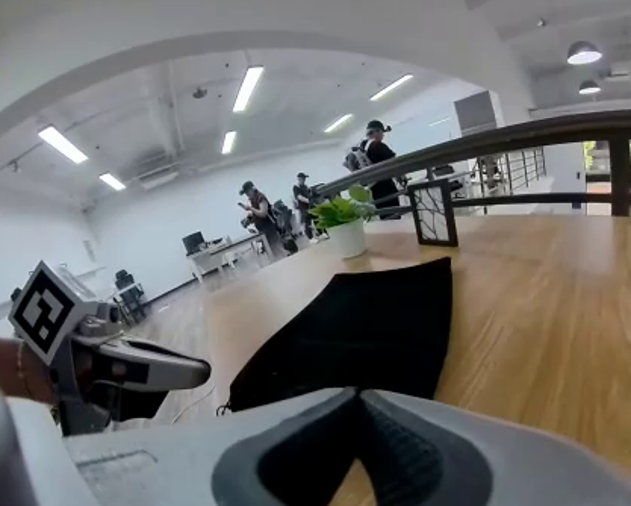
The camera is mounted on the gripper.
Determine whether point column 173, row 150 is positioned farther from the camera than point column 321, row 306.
Yes.
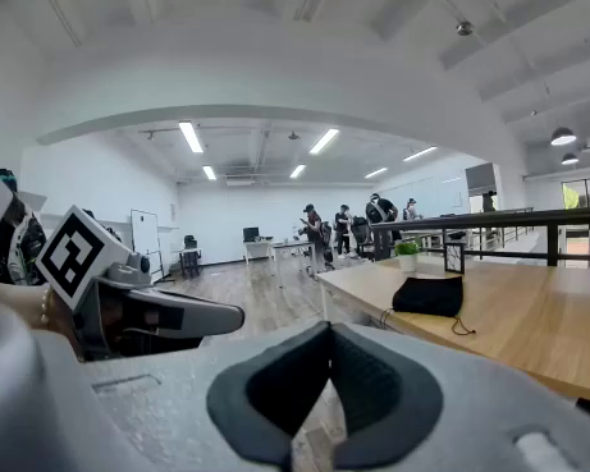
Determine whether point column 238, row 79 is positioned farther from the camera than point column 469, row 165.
No.
